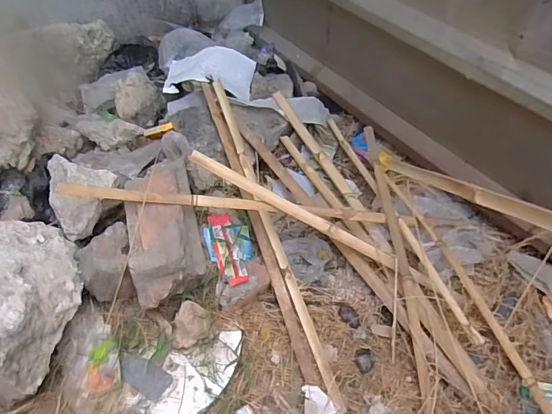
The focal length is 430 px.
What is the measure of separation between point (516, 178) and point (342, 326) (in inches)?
18.74

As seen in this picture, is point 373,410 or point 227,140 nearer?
point 373,410

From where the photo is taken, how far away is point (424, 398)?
0.798 meters

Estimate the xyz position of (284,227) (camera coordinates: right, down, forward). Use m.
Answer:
(0.015, 0.054, 1.061)

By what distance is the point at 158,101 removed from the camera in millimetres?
1232

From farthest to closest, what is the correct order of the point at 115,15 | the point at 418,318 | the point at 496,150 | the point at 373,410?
the point at 115,15 > the point at 496,150 > the point at 418,318 > the point at 373,410

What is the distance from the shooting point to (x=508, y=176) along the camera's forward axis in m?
0.986

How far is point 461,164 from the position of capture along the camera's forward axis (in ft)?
3.541

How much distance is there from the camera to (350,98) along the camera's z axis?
129.7 centimetres

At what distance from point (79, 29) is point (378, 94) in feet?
2.902

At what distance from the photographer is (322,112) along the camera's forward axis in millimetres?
1316

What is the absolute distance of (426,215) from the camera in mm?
1053

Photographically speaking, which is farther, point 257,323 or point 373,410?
point 257,323

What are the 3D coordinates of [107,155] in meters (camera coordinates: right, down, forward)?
(-0.449, -0.134, 1.114)

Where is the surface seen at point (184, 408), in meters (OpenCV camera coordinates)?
(-0.173, 0.381, 0.767)

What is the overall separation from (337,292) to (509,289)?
1.154 feet

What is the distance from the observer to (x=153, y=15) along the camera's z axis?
1.447 metres

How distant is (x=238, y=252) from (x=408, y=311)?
1.236 ft

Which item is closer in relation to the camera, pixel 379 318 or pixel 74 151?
pixel 379 318

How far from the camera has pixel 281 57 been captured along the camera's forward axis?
1403mm

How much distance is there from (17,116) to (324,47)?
852 millimetres

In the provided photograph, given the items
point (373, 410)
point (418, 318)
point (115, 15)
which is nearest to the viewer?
point (373, 410)

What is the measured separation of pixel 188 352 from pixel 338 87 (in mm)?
879
